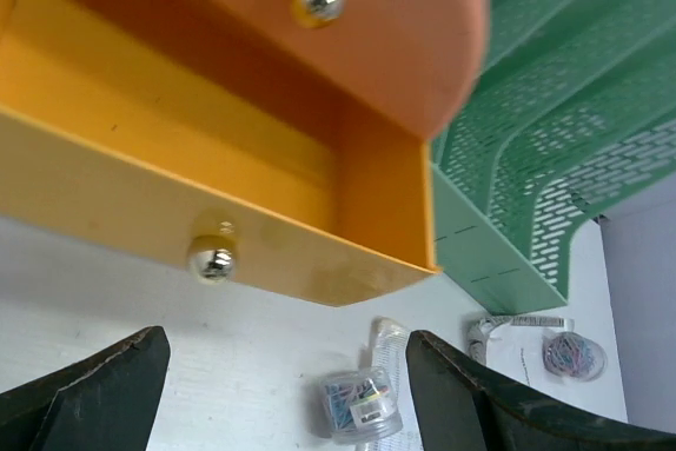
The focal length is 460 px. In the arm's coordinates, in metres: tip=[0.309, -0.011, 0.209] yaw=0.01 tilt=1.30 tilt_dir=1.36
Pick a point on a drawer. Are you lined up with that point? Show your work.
Drawer: at (128, 126)
Spot straight below the gripper: (110, 393)
Offset right in the image ≈ -0.038 m, after correcting for the viewing angle (in raw pixels, the point is right of the landing spot)
Offset up in the image ≈ 0.120 m
Image right, in the arm's axes = (cos(yaw), sin(yaw)) = (cos(0.01), sin(0.01)) = (1.000, 0.010)
Image up, in the arm's axes = (-sin(yaw), cos(yaw)) = (-0.010, 1.000)
Move = offset right × image right + offset up × image up = -0.038 × (1.000, 0.010) + 0.120 × (-0.010, 1.000) = (-0.039, 0.120) m
Goal = tip + move = (0.309, -0.011) + (-0.039, 0.120) = (0.270, 0.109) m
Length of the move = √((-0.039)² + 0.120²) = 0.126 m
Lined up (within 0.02 m)? 0.126 ≥ 0.02, so no
